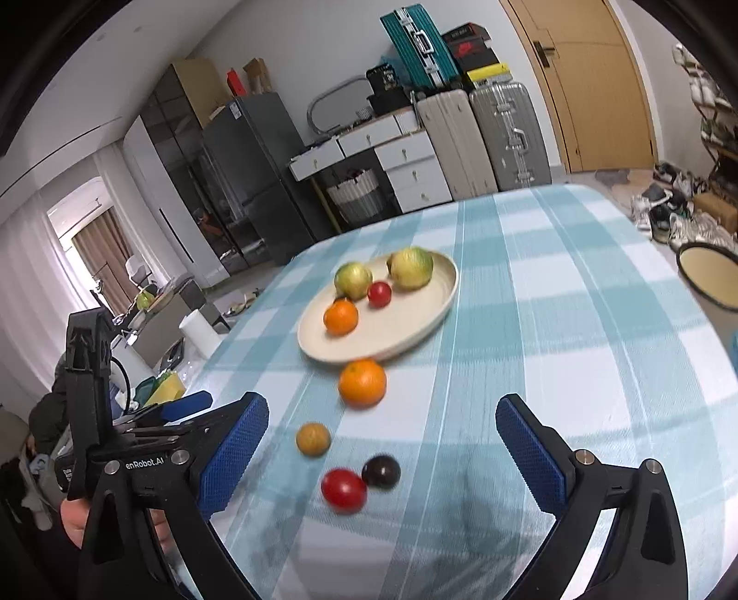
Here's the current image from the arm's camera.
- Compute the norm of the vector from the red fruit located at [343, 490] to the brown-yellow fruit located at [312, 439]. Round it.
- about 6 cm
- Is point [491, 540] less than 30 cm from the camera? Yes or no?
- yes
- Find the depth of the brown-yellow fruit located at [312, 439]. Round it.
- about 20 cm
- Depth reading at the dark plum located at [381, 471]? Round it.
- about 16 cm
